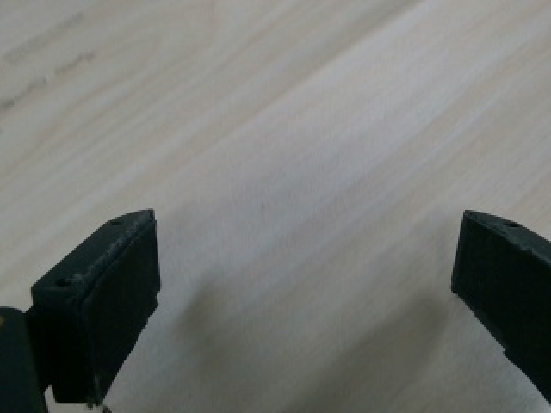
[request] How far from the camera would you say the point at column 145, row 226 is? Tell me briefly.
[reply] The estimated depth of the point at column 145, row 226 from the camera is 3.4 inches.
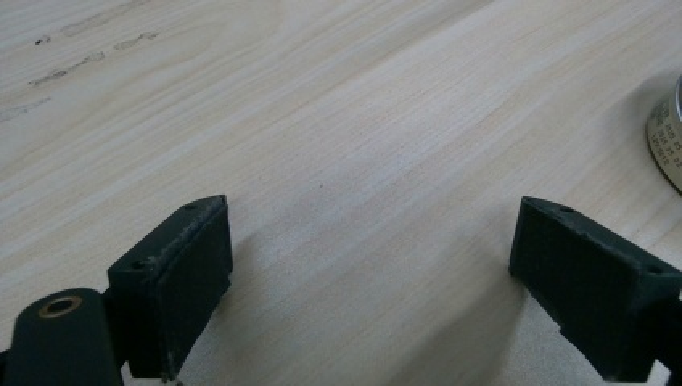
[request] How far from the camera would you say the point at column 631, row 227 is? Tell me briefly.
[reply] The estimated depth of the point at column 631, row 227 from the camera is 4.3 inches.
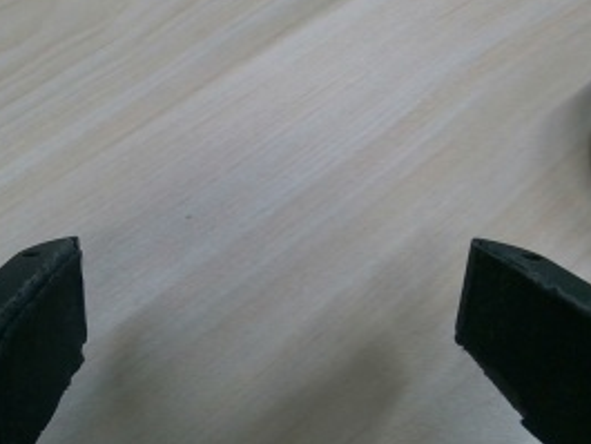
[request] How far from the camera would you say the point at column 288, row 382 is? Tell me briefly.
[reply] The estimated depth of the point at column 288, row 382 from the camera is 4.5 inches.
